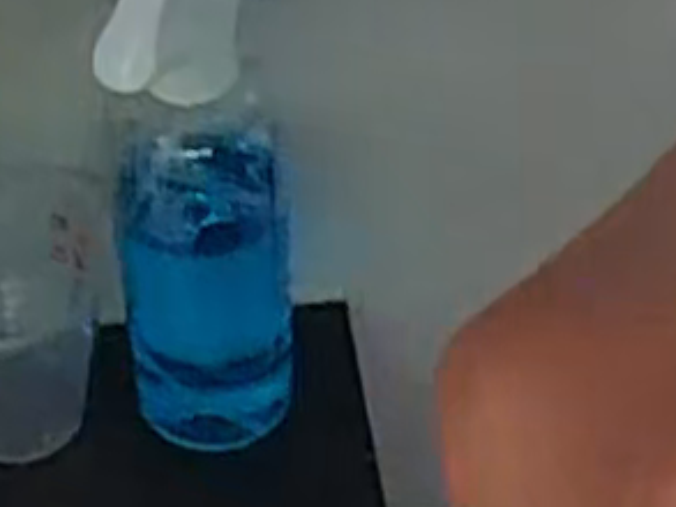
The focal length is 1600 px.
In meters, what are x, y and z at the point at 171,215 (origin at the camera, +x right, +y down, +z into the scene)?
(-0.057, -0.013, 0.554)

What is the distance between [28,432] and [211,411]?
7.3cm

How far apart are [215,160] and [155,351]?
10.6cm

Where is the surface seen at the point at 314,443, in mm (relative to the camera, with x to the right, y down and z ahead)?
(-10, 78, 658)

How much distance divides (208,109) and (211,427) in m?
0.166

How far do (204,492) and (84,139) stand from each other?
15.3 centimetres

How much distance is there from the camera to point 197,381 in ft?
2.063

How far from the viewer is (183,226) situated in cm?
55.9

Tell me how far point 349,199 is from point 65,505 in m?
0.169

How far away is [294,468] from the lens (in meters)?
0.652

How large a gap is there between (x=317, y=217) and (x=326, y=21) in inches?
4.07

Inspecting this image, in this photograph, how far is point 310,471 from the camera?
65.2 cm

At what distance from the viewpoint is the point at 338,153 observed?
2.052ft

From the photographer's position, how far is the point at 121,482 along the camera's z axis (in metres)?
0.646

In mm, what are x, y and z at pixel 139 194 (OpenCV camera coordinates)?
(-67, -20, 545)

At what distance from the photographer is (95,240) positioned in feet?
1.998

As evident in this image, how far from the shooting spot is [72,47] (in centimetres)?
57.8

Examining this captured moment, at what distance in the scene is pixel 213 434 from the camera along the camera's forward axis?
64.3 cm
